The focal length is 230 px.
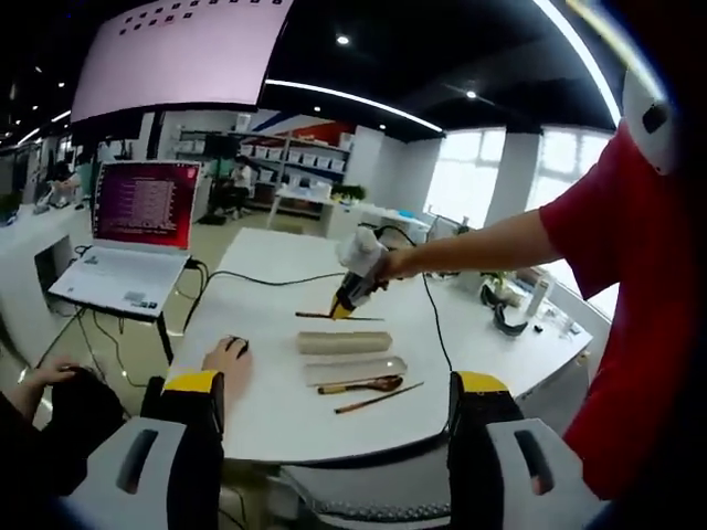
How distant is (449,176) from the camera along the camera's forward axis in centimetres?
415.7

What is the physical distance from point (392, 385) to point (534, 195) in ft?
10.693

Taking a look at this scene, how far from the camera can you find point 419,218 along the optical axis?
5.072 meters

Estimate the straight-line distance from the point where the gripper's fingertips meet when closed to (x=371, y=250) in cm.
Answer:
26.4

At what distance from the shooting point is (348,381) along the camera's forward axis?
44.5 centimetres

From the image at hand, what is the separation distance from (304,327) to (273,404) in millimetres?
249

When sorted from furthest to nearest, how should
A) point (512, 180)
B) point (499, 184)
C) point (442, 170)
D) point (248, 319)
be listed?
point (442, 170) → point (499, 184) → point (512, 180) → point (248, 319)

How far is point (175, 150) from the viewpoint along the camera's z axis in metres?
4.542

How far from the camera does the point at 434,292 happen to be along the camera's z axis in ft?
3.326

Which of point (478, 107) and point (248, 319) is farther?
point (478, 107)

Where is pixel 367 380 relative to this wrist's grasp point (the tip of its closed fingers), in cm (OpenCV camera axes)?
(4.6, 18.9, 33.4)

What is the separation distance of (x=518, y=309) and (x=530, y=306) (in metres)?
0.095

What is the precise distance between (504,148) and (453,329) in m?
3.522

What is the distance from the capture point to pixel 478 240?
333mm

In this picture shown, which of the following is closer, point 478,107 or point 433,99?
point 478,107

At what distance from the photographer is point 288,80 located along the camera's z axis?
341.1cm

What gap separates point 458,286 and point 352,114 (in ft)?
20.092

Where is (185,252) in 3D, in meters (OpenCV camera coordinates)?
(-0.418, -0.041, 0.500)

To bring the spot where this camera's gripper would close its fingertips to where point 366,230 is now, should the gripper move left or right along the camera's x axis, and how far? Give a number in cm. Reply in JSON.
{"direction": "right", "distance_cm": 3.4}

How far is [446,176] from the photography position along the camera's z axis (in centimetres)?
423.0

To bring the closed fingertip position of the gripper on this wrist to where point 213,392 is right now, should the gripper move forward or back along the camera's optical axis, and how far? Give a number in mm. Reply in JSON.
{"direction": "back", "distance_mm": 46}

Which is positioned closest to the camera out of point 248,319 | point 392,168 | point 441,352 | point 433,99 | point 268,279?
point 248,319

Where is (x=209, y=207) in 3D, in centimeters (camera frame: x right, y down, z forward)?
(-280.1, -124.7, 406.4)

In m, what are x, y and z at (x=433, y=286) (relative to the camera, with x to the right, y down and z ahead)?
(0.420, 0.089, 1.076)

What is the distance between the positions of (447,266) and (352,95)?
4.612 meters

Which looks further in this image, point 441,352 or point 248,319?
point 441,352

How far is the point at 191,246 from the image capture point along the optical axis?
2672 mm
